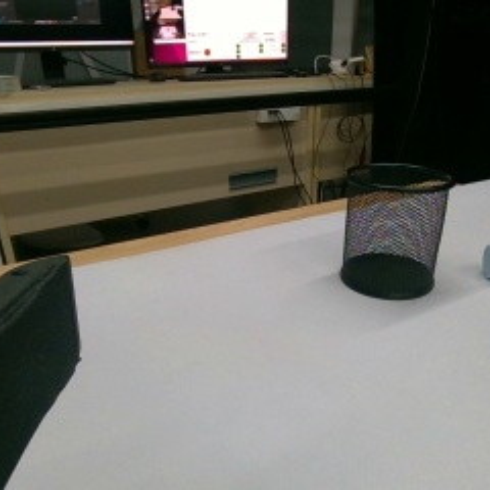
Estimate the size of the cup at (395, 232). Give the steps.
True size ≈ 12.5 cm
Edges: (393, 299), (399, 164)
Size in pixels = √((399 - 393)² + (299 - 164)²) = 135 px
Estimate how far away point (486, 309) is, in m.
0.356
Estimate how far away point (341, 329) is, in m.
0.335
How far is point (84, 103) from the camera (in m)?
1.262
